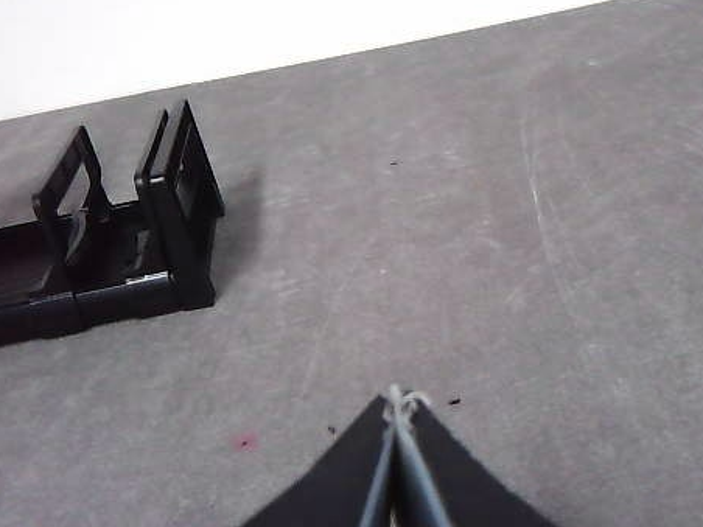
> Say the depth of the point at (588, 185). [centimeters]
42.2
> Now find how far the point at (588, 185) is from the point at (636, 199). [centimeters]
3.3
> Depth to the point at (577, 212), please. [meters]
0.400
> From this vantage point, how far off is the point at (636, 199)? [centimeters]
39.9
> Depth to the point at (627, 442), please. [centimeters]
25.7
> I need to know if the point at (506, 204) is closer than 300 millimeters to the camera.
No.
